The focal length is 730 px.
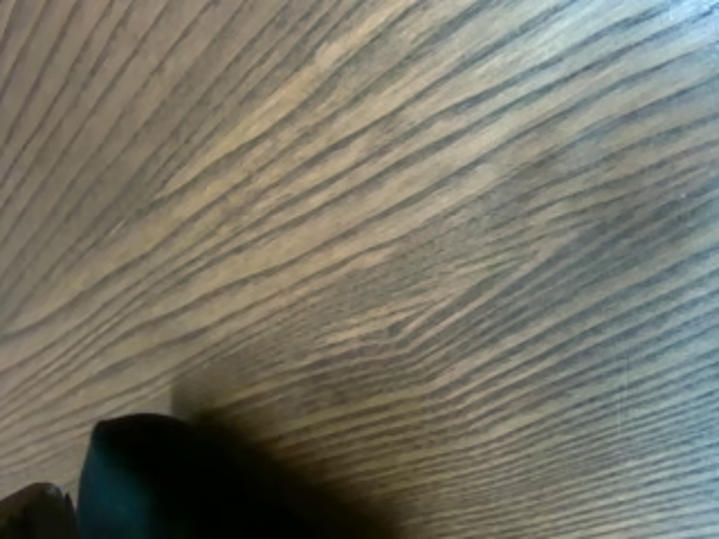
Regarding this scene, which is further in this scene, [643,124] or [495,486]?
[495,486]

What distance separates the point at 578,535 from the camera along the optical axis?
0.663 feet

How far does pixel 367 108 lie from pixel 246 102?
0.04 meters

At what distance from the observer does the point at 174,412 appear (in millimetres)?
286

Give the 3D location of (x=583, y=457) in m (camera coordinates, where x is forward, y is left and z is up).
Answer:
(0.191, -0.060, -0.050)

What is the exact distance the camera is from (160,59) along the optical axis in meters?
0.22

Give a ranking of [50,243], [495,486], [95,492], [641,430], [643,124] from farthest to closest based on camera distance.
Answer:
[50,243] > [95,492] > [495,486] > [641,430] > [643,124]

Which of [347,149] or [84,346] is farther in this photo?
[84,346]

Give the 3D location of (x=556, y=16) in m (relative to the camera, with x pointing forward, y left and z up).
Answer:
(0.154, -0.043, 0.055)

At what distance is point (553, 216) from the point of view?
0.562 ft

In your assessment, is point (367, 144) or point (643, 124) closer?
point (643, 124)

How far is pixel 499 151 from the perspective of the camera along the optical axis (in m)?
0.17

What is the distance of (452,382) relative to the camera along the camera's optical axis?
0.678ft

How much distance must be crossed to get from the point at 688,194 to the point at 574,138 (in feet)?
0.09

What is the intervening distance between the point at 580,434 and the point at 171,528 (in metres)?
0.13

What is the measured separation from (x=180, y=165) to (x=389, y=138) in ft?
0.26

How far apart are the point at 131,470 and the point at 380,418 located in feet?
0.27

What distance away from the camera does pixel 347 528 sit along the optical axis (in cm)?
25.6

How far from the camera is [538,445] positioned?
0.20 metres

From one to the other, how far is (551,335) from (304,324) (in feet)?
0.27

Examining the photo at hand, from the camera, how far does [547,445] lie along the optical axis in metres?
0.20

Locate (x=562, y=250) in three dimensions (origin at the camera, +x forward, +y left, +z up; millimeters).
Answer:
(173, -49, 5)

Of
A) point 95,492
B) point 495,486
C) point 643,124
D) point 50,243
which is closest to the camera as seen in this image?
point 643,124
